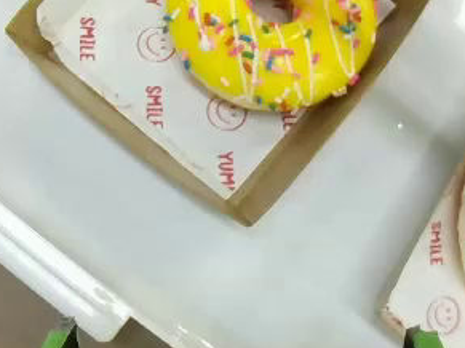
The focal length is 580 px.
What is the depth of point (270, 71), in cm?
22.7
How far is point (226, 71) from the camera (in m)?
0.23
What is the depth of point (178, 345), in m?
0.22
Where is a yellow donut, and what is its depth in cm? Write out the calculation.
Position in the image: (262, 66)
Edge pixels: (166, 1), (375, 23)
Span in pixels = sqrt((375 - 166)^2 + (23 - 1)^2) = 210 px
Real span ≈ 9.0 cm
Distance from the camera = focal length * real span / span in pixels = 580 * 9.0 / 210 = 24.9 cm
